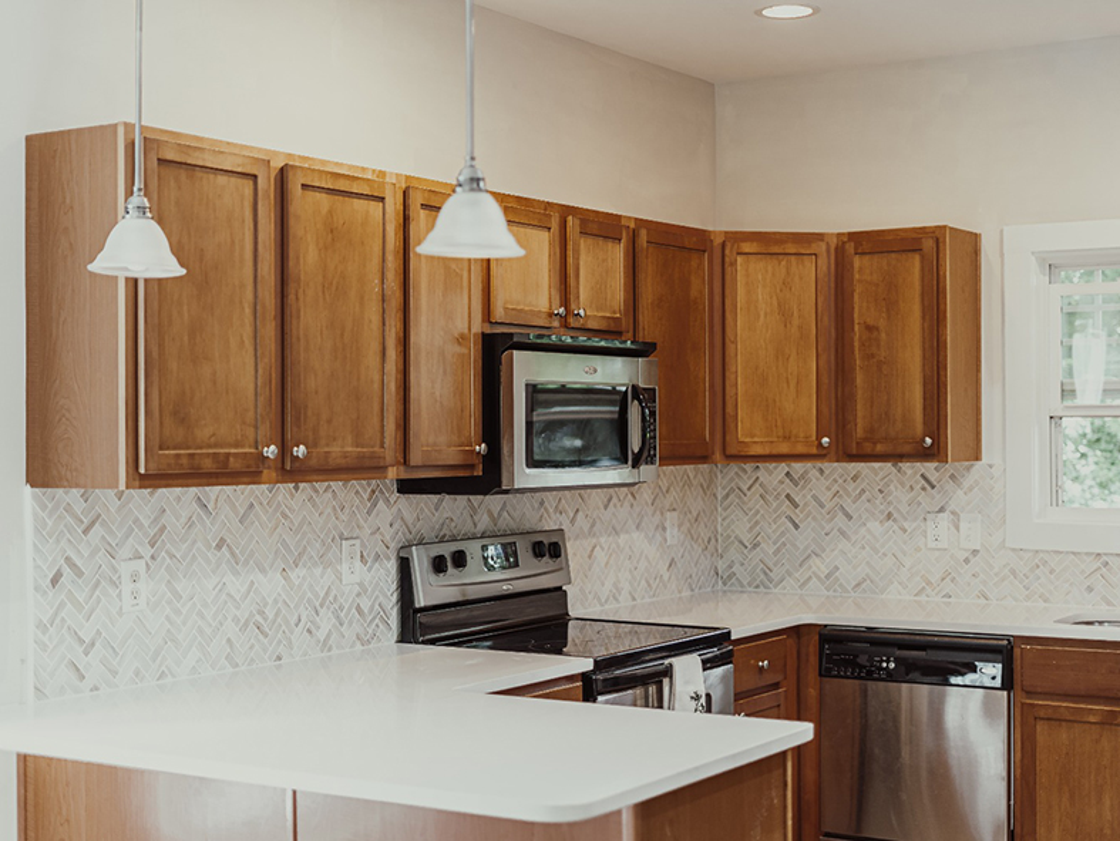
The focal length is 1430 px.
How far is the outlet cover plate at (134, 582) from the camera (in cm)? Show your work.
Edges: (132, 558), (135, 611)
True size ≈ 12.1 cm
Size in pixels = sqrt((135 - 132)^2 + (611 - 558)^2) = 53 px
Distance = focal length * true size / size in pixels = 1430 * 12.1 / 53 = 326.5 cm
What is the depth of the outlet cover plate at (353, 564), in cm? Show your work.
Edges: (351, 538), (352, 584)
True size ≈ 12.6 cm
Size in pixels = sqrt((352 - 351)^2 + (584 - 538)^2) = 46 px
Distance = focal length * true size / size in pixels = 1430 * 12.6 / 46 = 391.7 cm
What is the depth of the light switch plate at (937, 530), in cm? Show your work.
Edges: (937, 511), (937, 549)
True size ≈ 13.4 cm
Size in pixels = 549 - 511 = 38 px
Distance = focal length * true size / size in pixels = 1430 * 13.4 / 38 = 504.3 cm
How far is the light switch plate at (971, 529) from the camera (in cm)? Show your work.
Edges: (970, 513), (970, 550)
True size ≈ 12.8 cm
Size in pixels = 550 - 513 = 37 px
Distance = focal length * true size / size in pixels = 1430 * 12.8 / 37 = 494.7 cm
